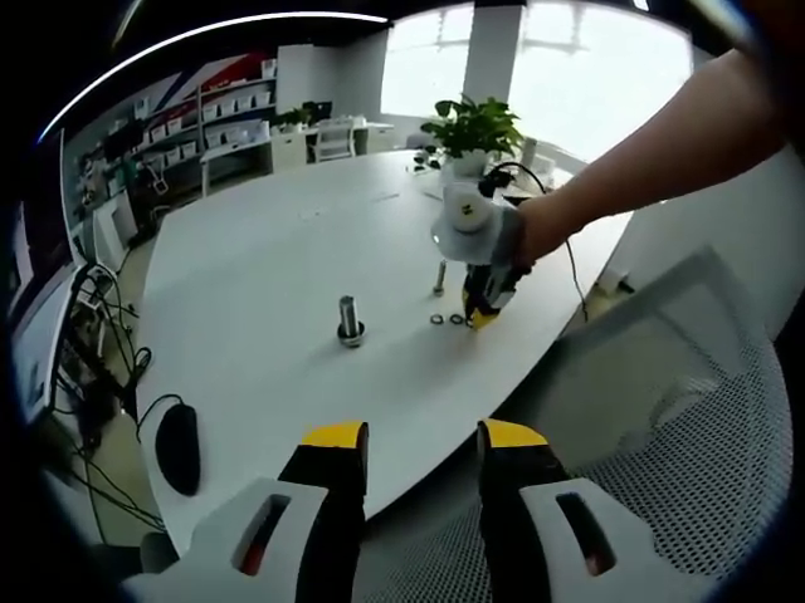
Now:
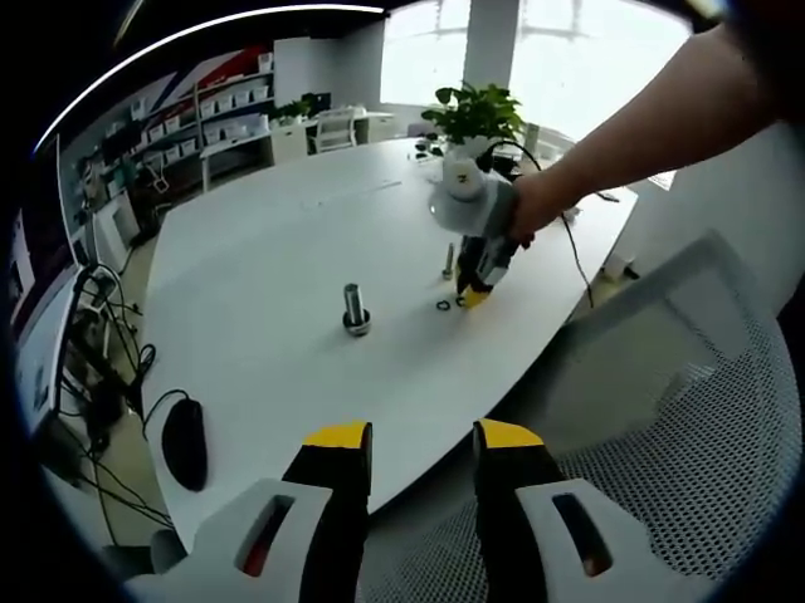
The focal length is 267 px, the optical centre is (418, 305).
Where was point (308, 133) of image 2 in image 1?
[308, 142]
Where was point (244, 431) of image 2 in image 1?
[238, 439]
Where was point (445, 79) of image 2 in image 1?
[445, 92]
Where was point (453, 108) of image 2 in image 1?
[452, 121]
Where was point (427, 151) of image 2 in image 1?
[425, 164]
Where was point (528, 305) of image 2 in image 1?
[522, 320]
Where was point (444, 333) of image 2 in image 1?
[438, 347]
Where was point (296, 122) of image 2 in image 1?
[296, 130]
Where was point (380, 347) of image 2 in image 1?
[375, 359]
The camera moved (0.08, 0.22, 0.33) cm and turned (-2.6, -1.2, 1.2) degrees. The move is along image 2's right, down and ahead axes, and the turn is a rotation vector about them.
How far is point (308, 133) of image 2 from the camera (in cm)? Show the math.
Same point in image 1: (308, 142)
Lens distortion: too large to triangulate
Depth ~ 248.6 cm
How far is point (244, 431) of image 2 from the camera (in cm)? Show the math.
Same point in image 1: (238, 439)
Lens distortion: too large to triangulate
Depth ~ 22.2 cm
